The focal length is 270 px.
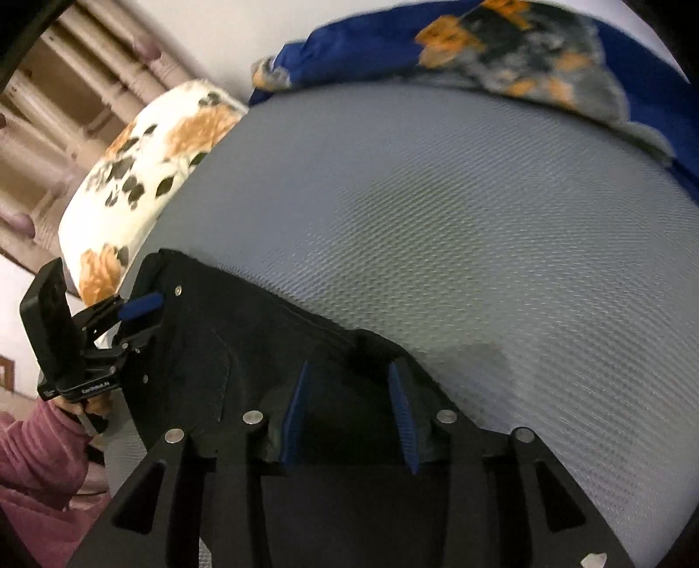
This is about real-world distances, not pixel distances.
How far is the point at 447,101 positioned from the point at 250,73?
2.011 ft

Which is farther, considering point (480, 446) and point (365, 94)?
point (365, 94)

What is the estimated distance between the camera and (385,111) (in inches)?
9.90

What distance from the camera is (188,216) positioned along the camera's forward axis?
0.358 metres

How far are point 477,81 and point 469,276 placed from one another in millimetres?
234

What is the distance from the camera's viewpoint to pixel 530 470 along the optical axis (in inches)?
1.93

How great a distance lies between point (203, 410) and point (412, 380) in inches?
6.56

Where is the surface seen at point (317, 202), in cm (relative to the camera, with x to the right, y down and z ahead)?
(-2.7, -8.6, 23.4)

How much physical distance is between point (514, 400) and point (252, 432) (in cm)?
12.9

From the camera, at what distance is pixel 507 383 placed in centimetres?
12.3

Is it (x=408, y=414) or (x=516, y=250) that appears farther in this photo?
(x=516, y=250)

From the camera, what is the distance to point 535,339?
0.408 ft

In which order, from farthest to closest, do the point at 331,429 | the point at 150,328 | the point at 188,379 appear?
the point at 150,328
the point at 188,379
the point at 331,429

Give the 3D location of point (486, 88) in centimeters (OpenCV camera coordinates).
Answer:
(15.1, -22.6, 19.7)

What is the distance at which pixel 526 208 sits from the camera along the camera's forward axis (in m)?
0.151

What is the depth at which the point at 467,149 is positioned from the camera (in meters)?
0.189

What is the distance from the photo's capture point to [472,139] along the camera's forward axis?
0.626 feet

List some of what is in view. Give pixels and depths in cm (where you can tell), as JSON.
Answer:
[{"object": "pink sleeve", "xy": [39, 459]}, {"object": "pants", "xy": [245, 341], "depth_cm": 17.9}]
